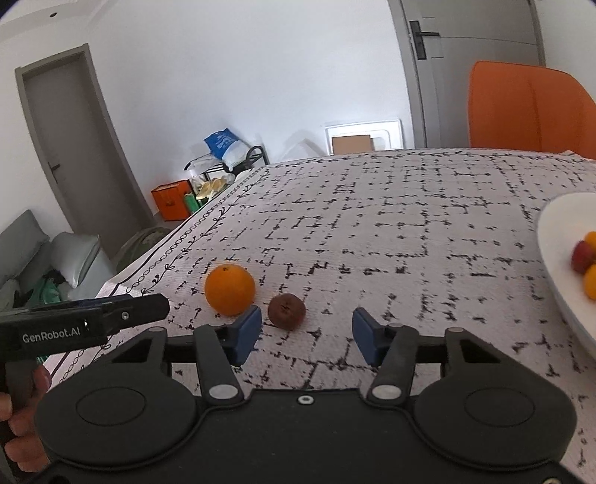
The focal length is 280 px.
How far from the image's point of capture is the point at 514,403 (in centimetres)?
4.2

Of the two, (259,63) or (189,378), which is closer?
(189,378)

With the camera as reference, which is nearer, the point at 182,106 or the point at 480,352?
the point at 480,352

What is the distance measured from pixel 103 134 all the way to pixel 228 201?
8.118 feet

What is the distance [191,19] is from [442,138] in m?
1.889

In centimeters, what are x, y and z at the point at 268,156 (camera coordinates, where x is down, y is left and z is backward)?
(-63.5, 26.9, -190.8)

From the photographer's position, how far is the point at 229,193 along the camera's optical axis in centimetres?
45.4

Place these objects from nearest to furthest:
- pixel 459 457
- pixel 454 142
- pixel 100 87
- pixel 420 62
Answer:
1. pixel 459 457
2. pixel 420 62
3. pixel 454 142
4. pixel 100 87

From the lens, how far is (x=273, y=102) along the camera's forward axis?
164.4 centimetres

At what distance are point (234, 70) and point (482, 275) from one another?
76.08 inches

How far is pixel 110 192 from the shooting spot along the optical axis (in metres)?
2.075

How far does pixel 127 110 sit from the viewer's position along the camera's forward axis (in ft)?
6.505

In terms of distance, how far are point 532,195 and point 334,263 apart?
0.797 ft

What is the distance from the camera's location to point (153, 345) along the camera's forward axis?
0.241 feet

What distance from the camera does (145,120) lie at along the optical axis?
1998 millimetres

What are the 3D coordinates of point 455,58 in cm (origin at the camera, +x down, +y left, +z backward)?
(-102.1, -81.6, -109.5)

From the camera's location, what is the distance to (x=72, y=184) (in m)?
1.681

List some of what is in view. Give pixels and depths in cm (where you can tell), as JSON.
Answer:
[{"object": "small wrinkled brown fruit", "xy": [287, 311], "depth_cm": 18.5}, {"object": "orange chair", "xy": [528, 111]}, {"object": "white bowl", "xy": [559, 260]}]
